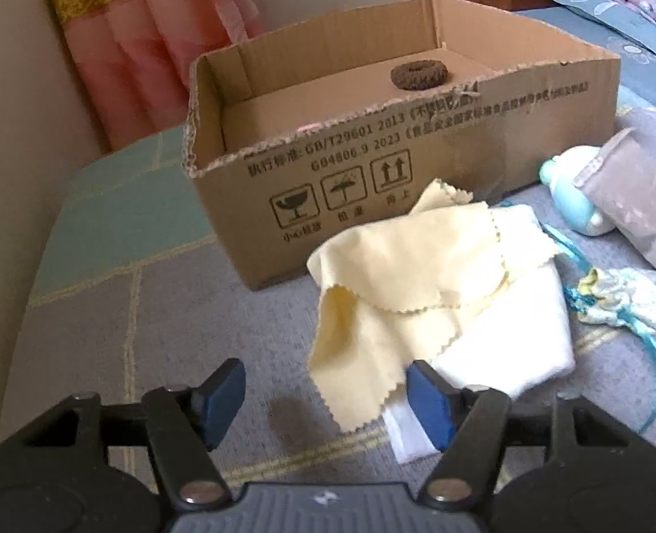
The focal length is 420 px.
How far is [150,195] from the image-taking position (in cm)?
31.8

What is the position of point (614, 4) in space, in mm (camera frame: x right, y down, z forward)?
(714, -653, 706)

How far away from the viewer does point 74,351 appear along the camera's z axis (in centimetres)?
21.7

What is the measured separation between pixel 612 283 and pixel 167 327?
22.4 cm

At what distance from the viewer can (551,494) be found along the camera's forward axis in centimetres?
5.2

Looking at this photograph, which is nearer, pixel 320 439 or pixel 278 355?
pixel 320 439

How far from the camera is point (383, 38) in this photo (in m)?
0.38

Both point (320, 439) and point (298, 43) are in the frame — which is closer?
point (320, 439)

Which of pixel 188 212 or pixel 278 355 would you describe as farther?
pixel 188 212

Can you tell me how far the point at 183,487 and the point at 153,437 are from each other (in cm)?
1.8

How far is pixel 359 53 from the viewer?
1.274 feet

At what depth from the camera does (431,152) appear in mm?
195

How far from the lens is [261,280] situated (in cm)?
21.6

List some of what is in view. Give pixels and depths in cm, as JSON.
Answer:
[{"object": "box", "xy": [442, 155], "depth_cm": 19.7}, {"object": "yellow cloth", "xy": [403, 296], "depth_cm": 17.4}]

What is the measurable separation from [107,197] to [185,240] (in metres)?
0.13

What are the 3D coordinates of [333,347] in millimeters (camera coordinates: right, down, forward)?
(2, 34, 172)

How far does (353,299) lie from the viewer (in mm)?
171

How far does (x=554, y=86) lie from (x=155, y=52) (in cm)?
59.8
